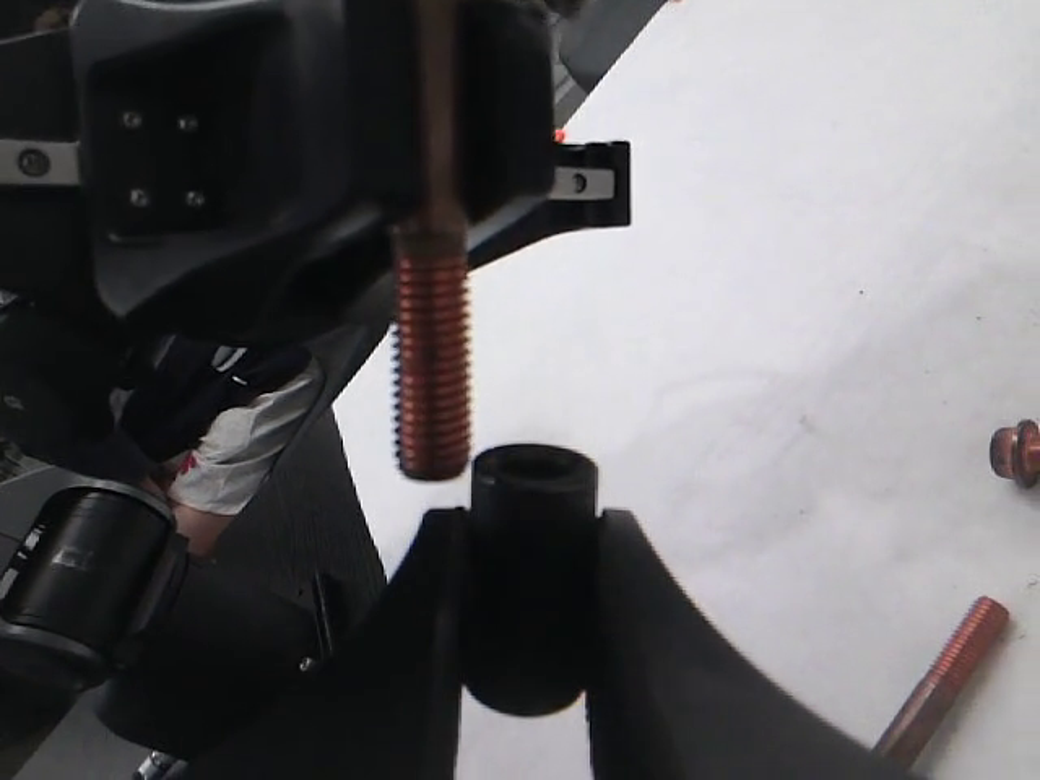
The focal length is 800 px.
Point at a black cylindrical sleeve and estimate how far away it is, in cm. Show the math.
Location: (533, 569)
Opposite edges: (523, 716), (535, 445)
Span in pixels = √((535 − 523)² + (716 − 445)²) = 271 px
True span ≈ 3.7 cm
Distance = focal length × true span ÷ span in pixels = 800 × 3.7 ÷ 271 = 10.9 cm
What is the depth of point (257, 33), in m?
0.10
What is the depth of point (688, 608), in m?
0.09
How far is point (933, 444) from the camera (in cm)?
26.6
